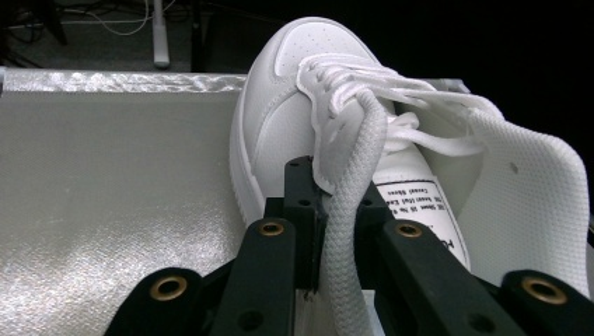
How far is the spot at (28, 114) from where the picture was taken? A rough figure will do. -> 19 centimetres.
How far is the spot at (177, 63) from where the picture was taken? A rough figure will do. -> 152 centimetres.
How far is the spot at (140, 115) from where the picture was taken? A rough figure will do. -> 21 centimetres.
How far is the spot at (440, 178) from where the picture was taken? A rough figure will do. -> 13 centimetres.
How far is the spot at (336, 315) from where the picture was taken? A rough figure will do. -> 8 centimetres.
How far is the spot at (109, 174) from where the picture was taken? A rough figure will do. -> 18 centimetres.
